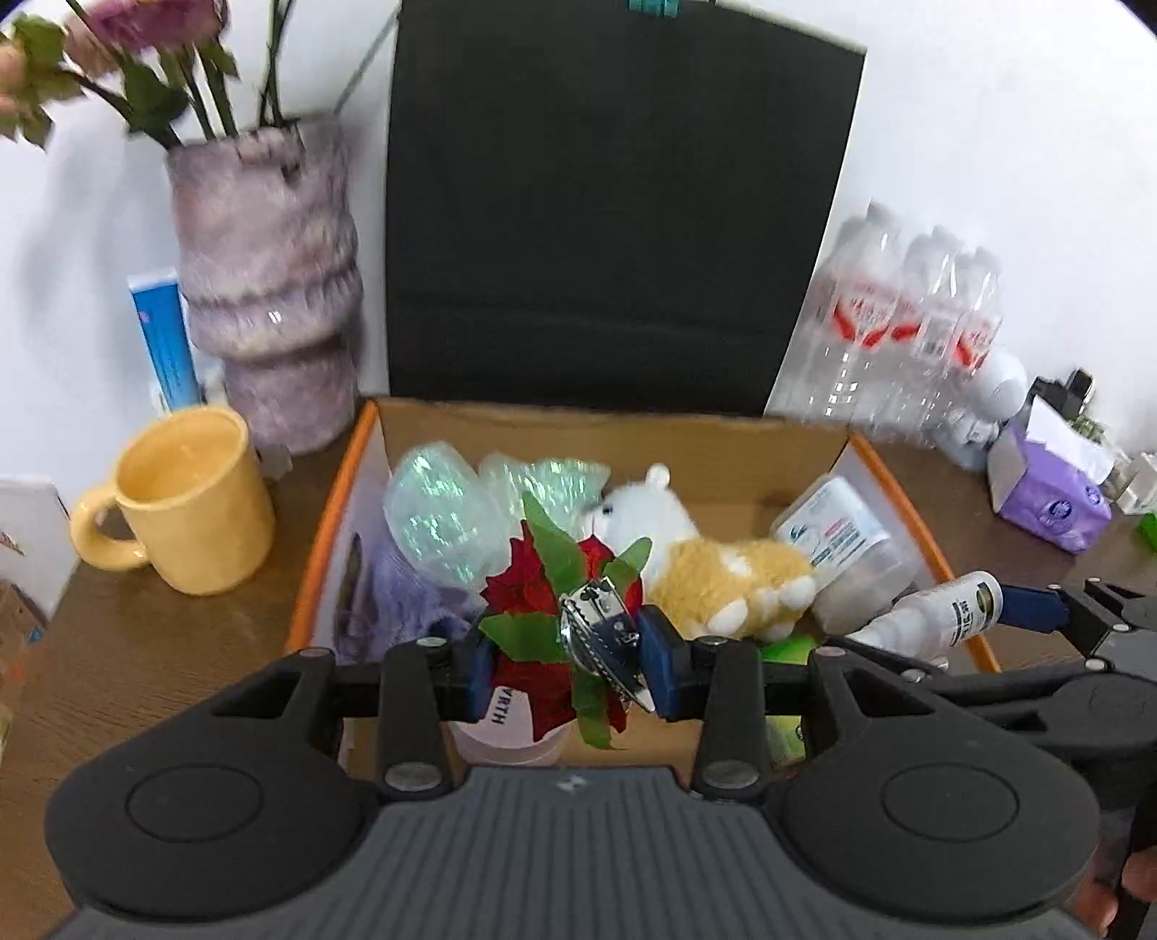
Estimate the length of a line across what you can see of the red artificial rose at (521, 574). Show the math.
Physical size ≈ 1.7 cm
Endpoints: (483, 589), (542, 566)
Size in pixels = √((542 - 483)² + (589 - 566)²) = 63 px
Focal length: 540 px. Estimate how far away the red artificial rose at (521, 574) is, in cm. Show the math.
Depth = focal length × physical size / size in pixels = 540 × 1.7 / 63 = 14.6 cm
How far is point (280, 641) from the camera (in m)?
0.259
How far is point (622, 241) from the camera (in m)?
0.276
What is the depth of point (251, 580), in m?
0.285
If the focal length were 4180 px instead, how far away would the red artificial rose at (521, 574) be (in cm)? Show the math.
Depth = focal length × physical size / size in pixels = 4180 × 1.7 / 63 = 112.8 cm
